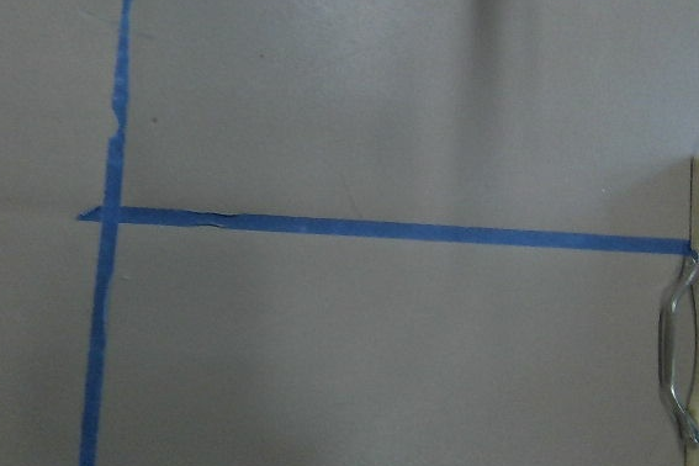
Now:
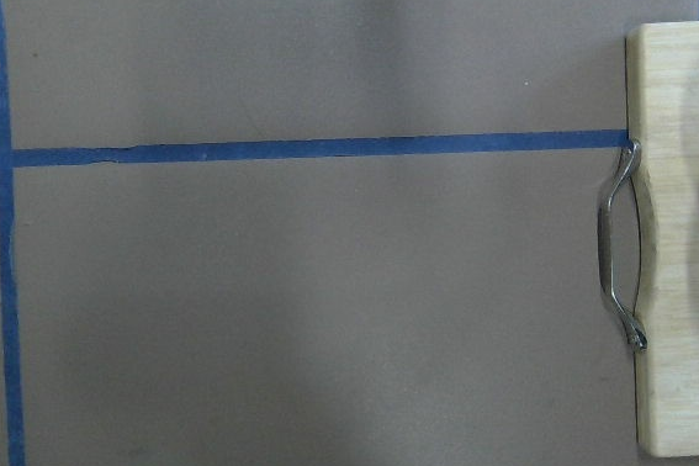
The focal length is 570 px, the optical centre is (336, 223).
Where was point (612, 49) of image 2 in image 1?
[679, 167]
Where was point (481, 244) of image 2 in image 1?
[552, 334]
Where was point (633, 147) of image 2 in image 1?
[697, 257]
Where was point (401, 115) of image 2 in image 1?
[487, 208]
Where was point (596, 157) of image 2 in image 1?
[660, 262]
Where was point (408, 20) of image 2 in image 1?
[500, 123]
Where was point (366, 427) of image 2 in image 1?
out of view
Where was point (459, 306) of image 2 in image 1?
[528, 391]
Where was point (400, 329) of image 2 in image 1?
[471, 409]
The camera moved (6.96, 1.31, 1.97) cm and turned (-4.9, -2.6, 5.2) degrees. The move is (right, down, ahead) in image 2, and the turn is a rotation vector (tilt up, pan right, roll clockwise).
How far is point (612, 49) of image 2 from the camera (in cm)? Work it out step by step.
Match in image 1: (679, 167)
Lens distortion: small
With the camera's turn undone = (679, 167) rotated by (4.9, 2.6, -5.2) degrees = (712, 81)
Disparity in x = 712 - 612 = 100 px
Pixels from centre = 712 - 336 = 376 px
Depth = (focal length * move right - pixels from centre * move ahead) / disparity = (570 * 6.96 - 376 * 1.97) / 100 = (3967.2 - 740.72) / 100 = 3226.48 / 100 = 32.3 cm
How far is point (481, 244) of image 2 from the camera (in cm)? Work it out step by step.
Match in image 1: (552, 334)
Lens distortion: small
With the camera's turn undone = (552, 334) rotated by (4.9, 2.6, -5.2) degrees = (587, 265)
Disparity in x = 587 - 481 = 106 px
Pixels from centre = 587 - 336 = 251 px
Depth = (focal length * move right - pixels from centre * move ahead) / disparity = (570 * 6.96 - 251 * 1.97) / 106 = (3967.2 - 494.47) / 106 = 3472.73 / 106 = 32.8 cm
